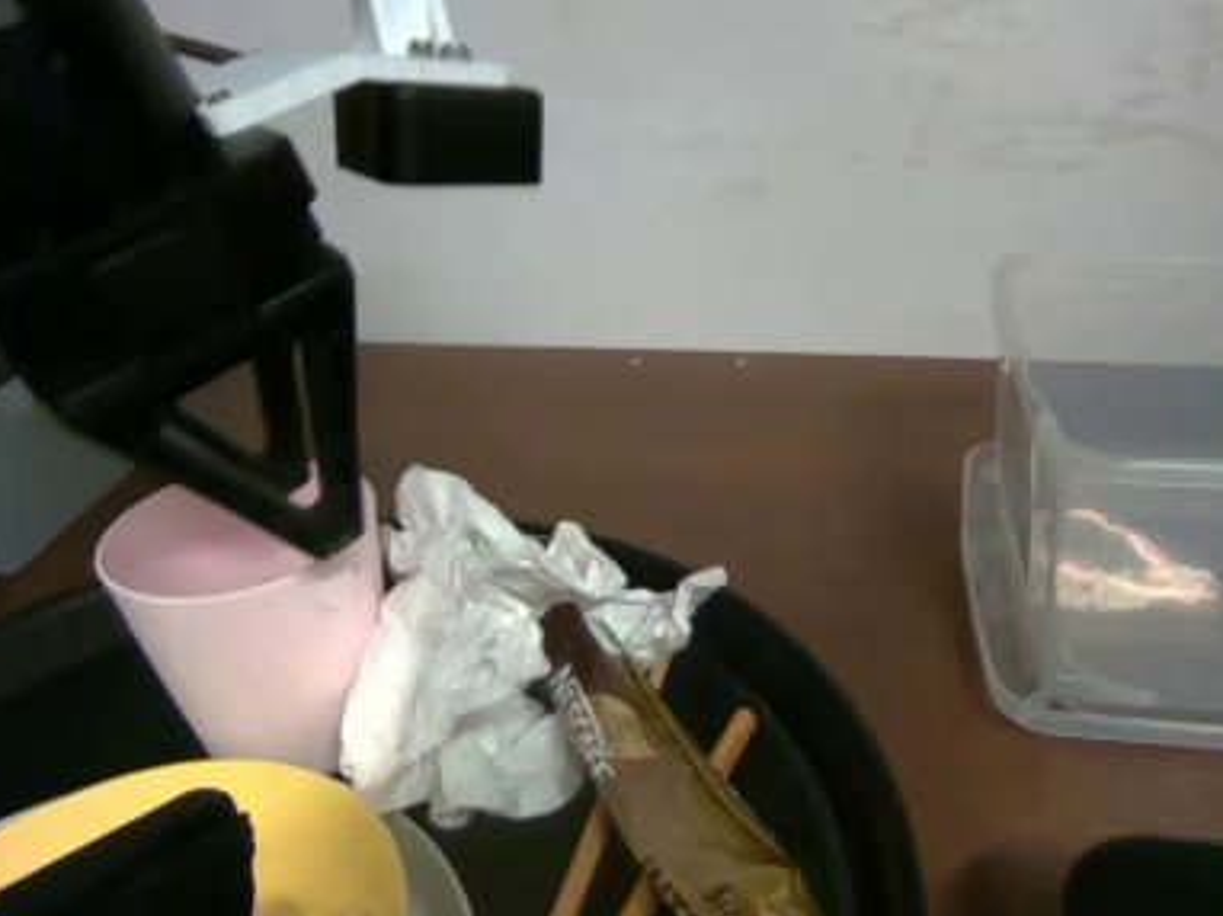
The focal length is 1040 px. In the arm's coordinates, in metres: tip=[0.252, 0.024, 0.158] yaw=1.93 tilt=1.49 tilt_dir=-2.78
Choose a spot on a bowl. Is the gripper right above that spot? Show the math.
Bowl: pixel (324, 866)
Where the gripper would land: below the image
Error right in the image ≈ -0.107 m
Error up in the image ≈ 0.111 m
Image right, in the arm's axes = (cos(yaw), sin(yaw)) = (cos(1.93), sin(1.93)) = (-0.352, 0.936)
Image up, in the arm's axes = (-sin(yaw), cos(yaw)) = (-0.936, -0.352)
Move = error right × image right + error up × image up = -0.107 × (-0.352, 0.936) + 0.111 × (-0.936, -0.352) = (-0.066, -0.139) m
Target = tip + move = (0.252, 0.024) + (-0.066, -0.139) = (0.186, -0.115) m
Distance to move = √((-0.066)² + (-0.139)²) = 0.154 m
Lined up (within 0.02 m)? 0.154 ≥ 0.02, so no
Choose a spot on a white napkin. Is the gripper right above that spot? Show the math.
White napkin: pixel (453, 741)
Where the gripper would land: below the image
Error right in the image ≈ -0.091 m
Error up in the image ≈ 0.167 m
Image right, in the arm's axes = (cos(yaw), sin(yaw)) = (cos(1.93), sin(1.93)) = (-0.352, 0.936)
Image up, in the arm's axes = (-sin(yaw), cos(yaw)) = (-0.936, -0.352)
Move = error right × image right + error up × image up = -0.091 × (-0.352, 0.936) + 0.167 × (-0.936, -0.352) = (-0.124, -0.144) m
Target = tip + move = (0.252, 0.024) + (-0.124, -0.144) = (0.128, -0.120) m
Distance to move = √((-0.124)² + (-0.144)²) = 0.190 m
Lined up (within 0.02 m)? 0.190 ≥ 0.02, so no
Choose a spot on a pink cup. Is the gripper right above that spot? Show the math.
Pink cup: pixel (254, 616)
Where the gripper would land: below the image
Error right in the image ≈ -0.135 m
Error up in the image ≈ 0.159 m
Image right, in the arm's axes = (cos(yaw), sin(yaw)) = (cos(1.93), sin(1.93)) = (-0.352, 0.936)
Image up, in the arm's axes = (-sin(yaw), cos(yaw)) = (-0.936, -0.352)
Move = error right × image right + error up × image up = -0.135 × (-0.352, 0.936) + 0.159 × (-0.936, -0.352) = (-0.101, -0.182) m
Target = tip + move = (0.252, 0.024) + (-0.101, -0.182) = (0.151, -0.158) m
Distance to move = √((-0.101)² + (-0.182)²) = 0.208 m
Lined up (within 0.02 m)? 0.208 ≥ 0.02, so no
